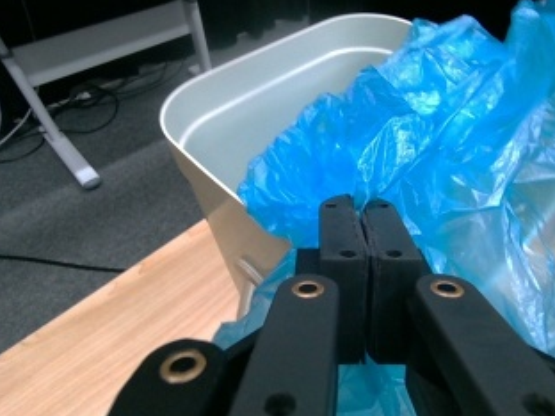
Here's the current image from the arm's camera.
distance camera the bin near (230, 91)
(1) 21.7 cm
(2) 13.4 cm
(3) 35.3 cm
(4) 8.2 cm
(1) 21.7 cm
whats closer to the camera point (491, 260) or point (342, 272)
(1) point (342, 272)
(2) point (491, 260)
(1) point (342, 272)
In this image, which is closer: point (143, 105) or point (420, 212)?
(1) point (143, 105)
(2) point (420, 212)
(2) point (420, 212)
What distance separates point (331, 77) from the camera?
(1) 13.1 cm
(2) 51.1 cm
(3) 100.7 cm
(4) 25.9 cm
(4) 25.9 cm
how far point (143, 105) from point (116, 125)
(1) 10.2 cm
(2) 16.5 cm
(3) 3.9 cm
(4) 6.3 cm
(2) 16.5 cm
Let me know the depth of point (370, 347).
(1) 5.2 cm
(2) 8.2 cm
(2) 8.2 cm
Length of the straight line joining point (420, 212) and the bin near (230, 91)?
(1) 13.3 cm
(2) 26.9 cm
(1) 13.3 cm
